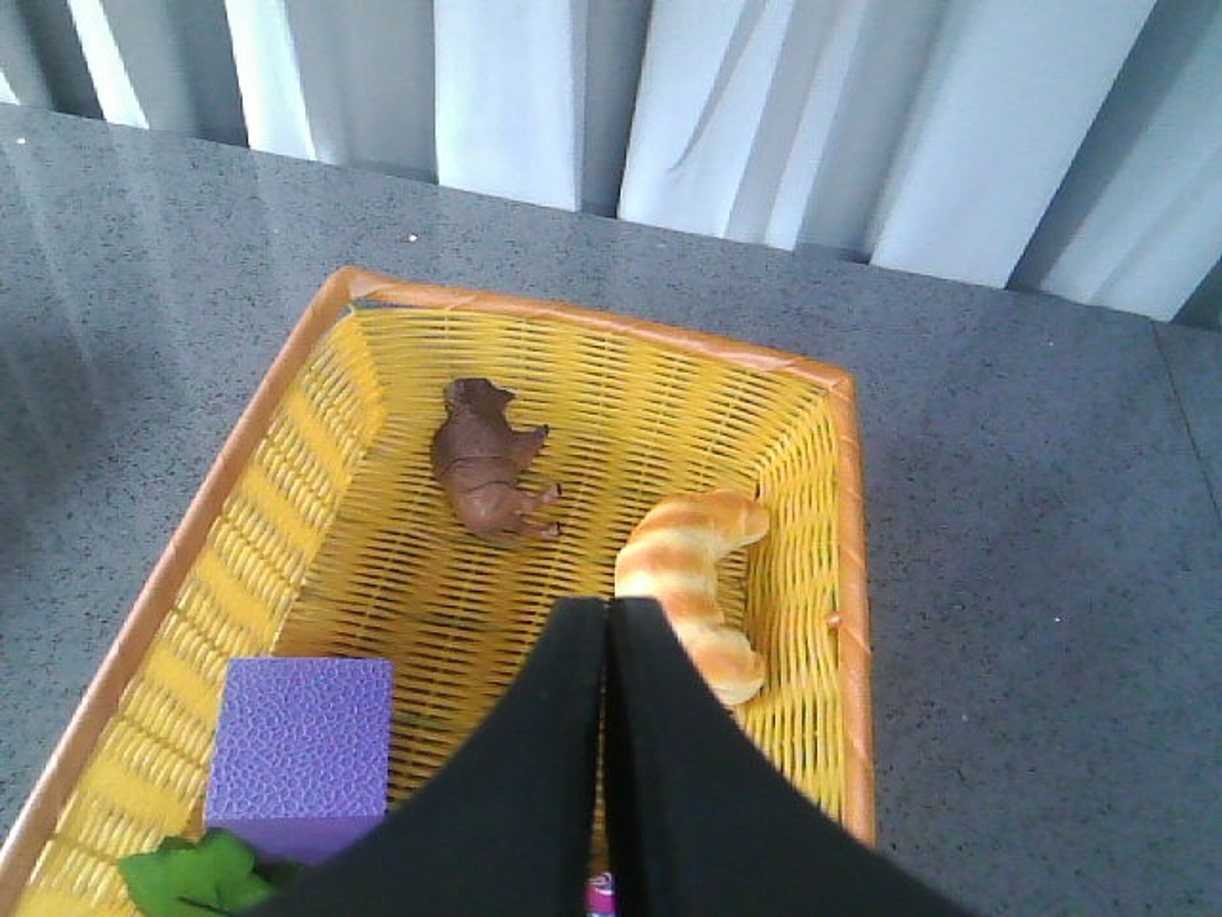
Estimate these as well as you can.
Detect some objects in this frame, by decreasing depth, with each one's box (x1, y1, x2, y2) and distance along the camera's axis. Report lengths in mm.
brown toy animal: [432, 378, 561, 541], 473 mm
yellow wooden tray: [0, 267, 874, 917], 461 mm
purple box: [204, 657, 391, 864], 340 mm

